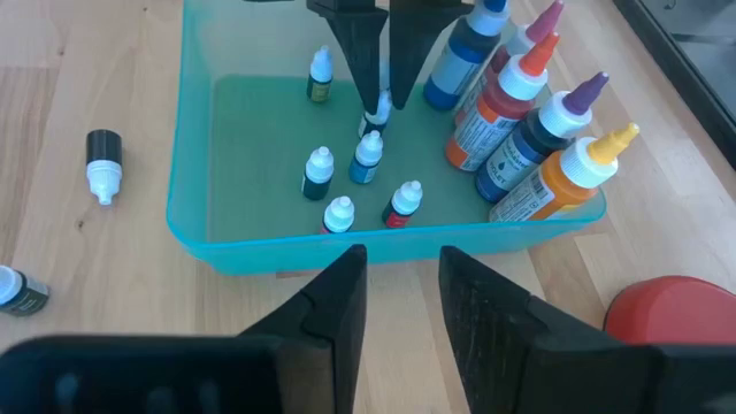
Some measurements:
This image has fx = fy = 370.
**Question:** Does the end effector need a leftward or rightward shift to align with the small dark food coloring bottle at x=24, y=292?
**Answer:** It's left for the small dark food coloring bottle at x=24, y=292.

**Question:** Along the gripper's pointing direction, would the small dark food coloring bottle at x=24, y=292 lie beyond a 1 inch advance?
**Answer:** Yes.

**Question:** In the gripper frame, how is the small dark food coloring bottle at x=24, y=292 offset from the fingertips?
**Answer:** In the gripper's frame, the offset from the fingertips to the small dark food coloring bottle at x=24, y=292 is 7.1 inches to the left, 1.9 inches down and 2.3 inches forward.

